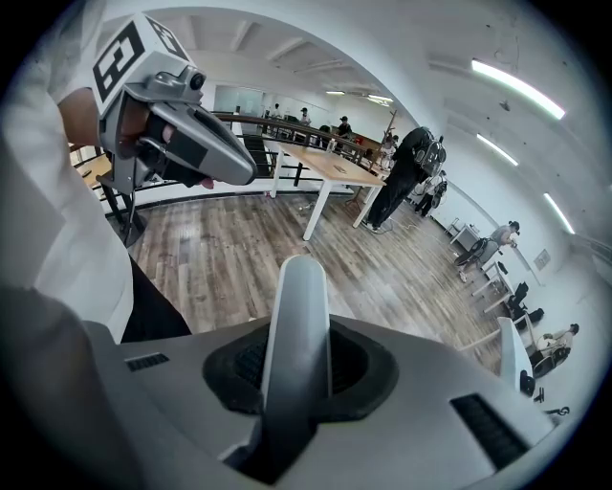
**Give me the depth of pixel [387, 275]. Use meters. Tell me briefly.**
1.55m or so.

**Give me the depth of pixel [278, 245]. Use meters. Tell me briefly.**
1.43m or so.

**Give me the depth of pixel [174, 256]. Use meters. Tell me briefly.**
1.00m or so.

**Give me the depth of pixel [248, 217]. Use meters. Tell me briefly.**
1.59m or so.

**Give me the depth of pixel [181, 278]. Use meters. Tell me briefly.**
0.91m or so.

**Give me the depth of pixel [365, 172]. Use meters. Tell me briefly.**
1.60m or so.

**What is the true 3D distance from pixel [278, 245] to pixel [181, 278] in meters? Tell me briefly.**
Close to 0.91m.

